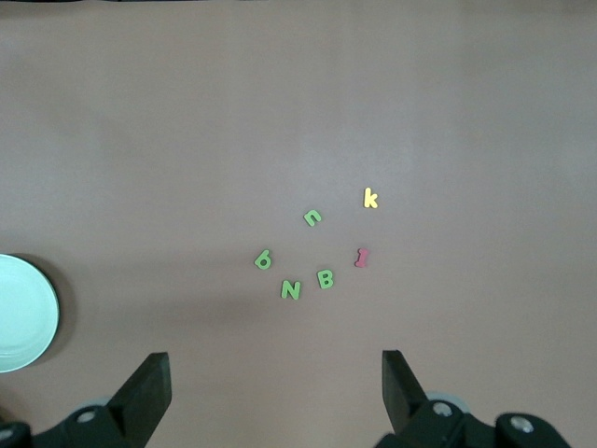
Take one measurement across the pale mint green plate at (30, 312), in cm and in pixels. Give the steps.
Actual size ≈ 16.8 cm
Edge pixels: (29, 263), (29, 363)
Size in pixels = 363 − 263 = 100 px
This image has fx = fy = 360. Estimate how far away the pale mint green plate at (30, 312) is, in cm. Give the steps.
Depth = focal length × actual size / size in pixels = 360 × 16.8 / 100 = 60.5 cm
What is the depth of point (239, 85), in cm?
61.2
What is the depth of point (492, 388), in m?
0.657
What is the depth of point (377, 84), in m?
0.621
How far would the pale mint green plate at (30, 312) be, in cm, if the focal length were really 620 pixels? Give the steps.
Depth = focal length × actual size / size in pixels = 620 × 16.8 / 100 = 104.2 cm
